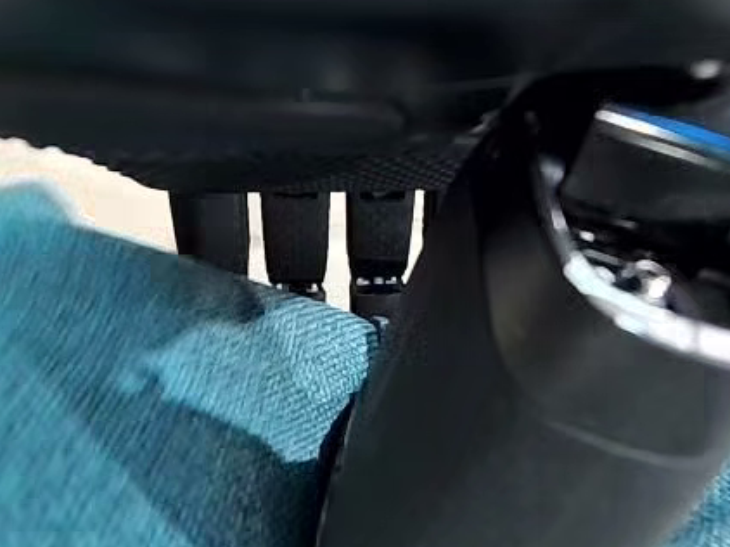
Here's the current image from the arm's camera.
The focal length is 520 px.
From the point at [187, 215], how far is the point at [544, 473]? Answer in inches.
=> about 3.9 in
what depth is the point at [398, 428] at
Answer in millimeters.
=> about 69 mm
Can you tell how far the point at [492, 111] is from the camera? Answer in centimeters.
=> about 6.3 cm
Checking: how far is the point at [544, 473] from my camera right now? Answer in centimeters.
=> about 5.8 cm
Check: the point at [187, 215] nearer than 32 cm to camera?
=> yes
